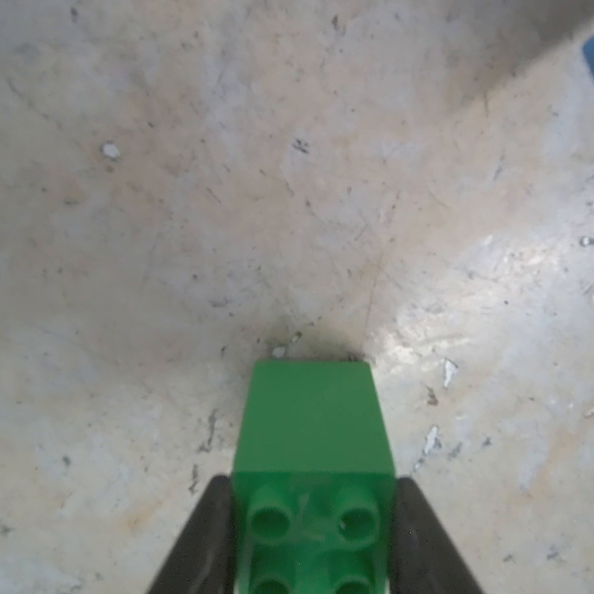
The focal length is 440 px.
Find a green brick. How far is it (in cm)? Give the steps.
Location: (312, 466)
Edges: (232, 482), (394, 486)
Size in the image = sqrt((394 - 232)^2 + (486 - 482)^2) = 162 px
Real size: about 3.0 cm
Depth = focal length * real size / size in the image = 440 * 3.0 / 162 = 8.1 cm
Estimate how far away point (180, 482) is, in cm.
13.1
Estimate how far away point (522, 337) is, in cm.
11.7
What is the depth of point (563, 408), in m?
0.123
